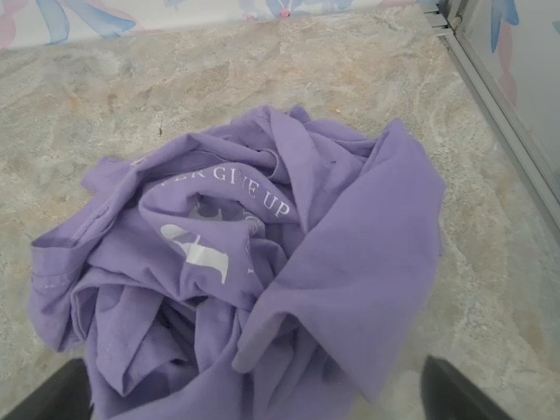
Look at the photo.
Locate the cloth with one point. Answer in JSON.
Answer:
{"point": [243, 271]}
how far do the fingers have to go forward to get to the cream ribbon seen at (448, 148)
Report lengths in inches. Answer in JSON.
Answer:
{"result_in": null}
